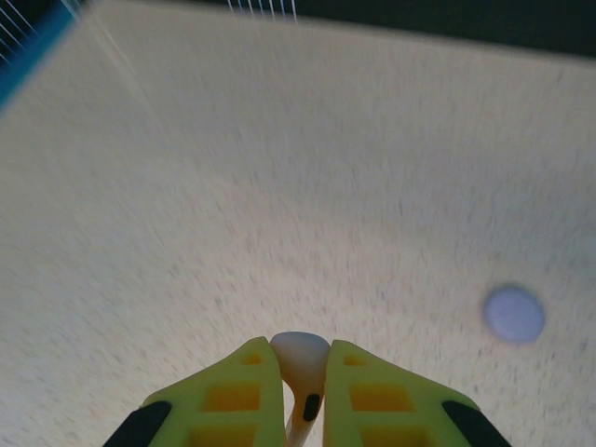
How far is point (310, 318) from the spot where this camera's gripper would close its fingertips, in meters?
0.270

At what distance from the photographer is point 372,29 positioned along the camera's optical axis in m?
0.511

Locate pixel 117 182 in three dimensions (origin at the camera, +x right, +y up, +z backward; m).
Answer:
(-0.230, 0.057, -0.460)

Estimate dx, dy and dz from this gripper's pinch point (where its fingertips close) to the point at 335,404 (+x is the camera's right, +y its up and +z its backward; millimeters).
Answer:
(5, 4, 31)

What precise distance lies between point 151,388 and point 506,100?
50.4 centimetres

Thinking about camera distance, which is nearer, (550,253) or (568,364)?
(568,364)

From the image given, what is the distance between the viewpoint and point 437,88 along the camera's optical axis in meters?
0.453

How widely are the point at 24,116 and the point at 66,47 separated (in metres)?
0.144

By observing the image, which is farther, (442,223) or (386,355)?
(442,223)

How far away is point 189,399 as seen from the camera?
64 mm

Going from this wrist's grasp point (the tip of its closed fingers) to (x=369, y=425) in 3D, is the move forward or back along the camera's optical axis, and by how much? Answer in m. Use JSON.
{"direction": "back", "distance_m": 0.036}

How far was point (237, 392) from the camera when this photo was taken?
7.1 centimetres

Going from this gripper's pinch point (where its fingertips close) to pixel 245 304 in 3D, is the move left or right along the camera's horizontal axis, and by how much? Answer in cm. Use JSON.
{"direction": "left", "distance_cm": 5.6}

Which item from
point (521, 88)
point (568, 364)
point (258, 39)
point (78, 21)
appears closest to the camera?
point (568, 364)

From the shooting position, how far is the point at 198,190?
17.23 inches

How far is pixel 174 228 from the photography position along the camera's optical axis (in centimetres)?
42.0

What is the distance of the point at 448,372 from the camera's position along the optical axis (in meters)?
0.322

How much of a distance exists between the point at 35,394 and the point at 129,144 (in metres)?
0.305

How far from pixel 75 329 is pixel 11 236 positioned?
6.51 inches

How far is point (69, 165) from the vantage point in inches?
18.96

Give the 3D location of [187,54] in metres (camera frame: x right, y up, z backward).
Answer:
(-0.167, 0.258, -0.541)

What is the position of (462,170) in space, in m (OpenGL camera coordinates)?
(0.180, 0.062, -0.401)

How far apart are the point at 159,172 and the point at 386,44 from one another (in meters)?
0.348

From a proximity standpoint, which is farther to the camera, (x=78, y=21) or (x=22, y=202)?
(x=78, y=21)

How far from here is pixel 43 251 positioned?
43.1 centimetres

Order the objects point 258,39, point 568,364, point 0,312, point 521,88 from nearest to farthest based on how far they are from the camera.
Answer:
point 568,364 < point 0,312 < point 521,88 < point 258,39

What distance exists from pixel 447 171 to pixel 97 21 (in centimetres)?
61.2
